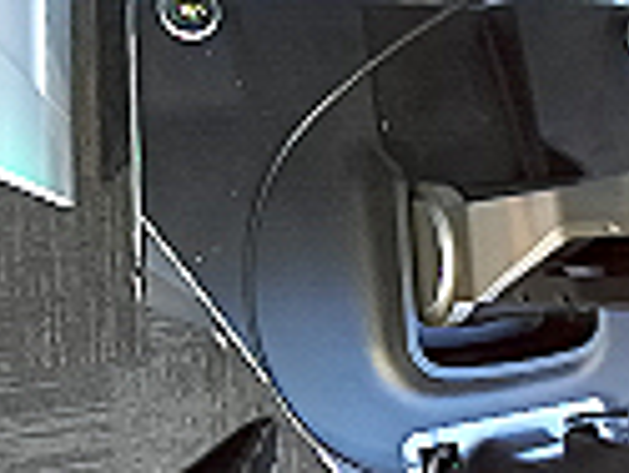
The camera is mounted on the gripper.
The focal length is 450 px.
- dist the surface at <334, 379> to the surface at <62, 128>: 44.1 cm.
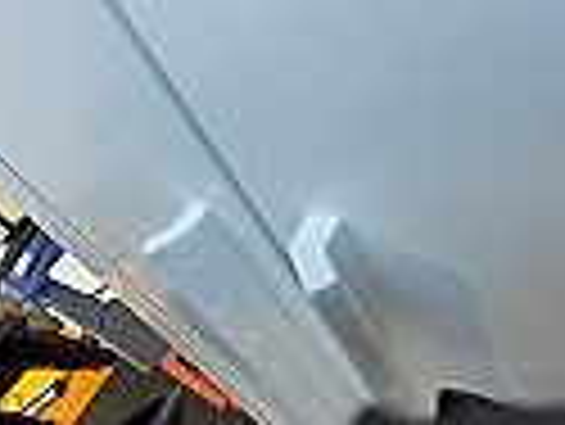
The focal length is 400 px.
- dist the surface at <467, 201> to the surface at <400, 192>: 1.7 cm.
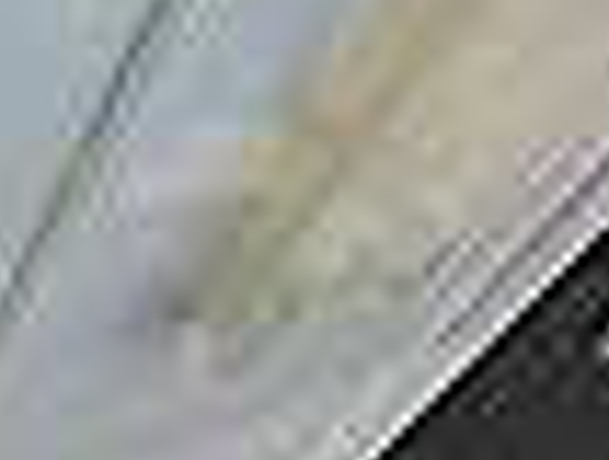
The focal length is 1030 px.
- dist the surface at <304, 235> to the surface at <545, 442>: 157.0 cm.
